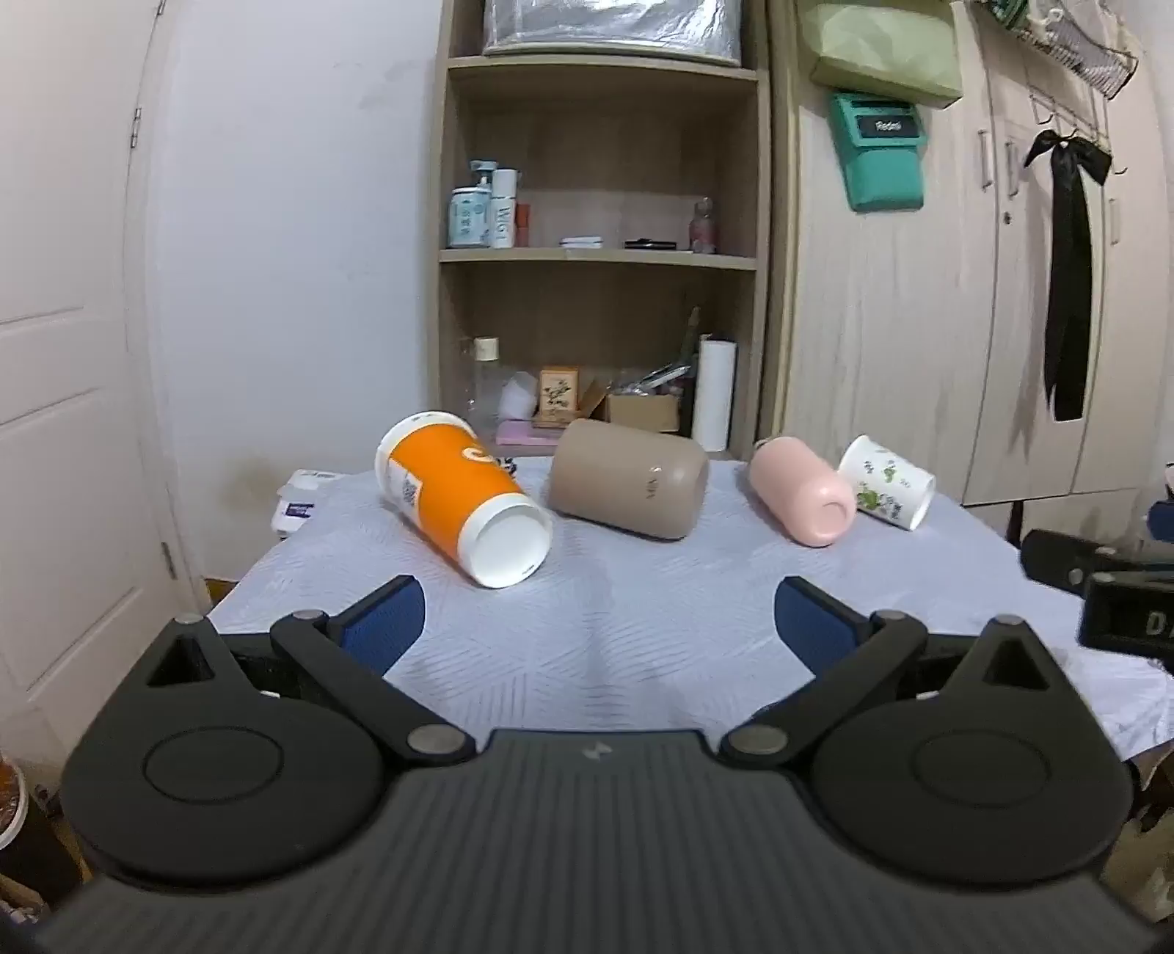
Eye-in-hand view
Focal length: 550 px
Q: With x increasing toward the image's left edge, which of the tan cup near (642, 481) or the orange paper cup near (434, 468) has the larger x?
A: the orange paper cup
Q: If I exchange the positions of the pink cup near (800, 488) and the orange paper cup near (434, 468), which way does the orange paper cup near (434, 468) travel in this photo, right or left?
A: right
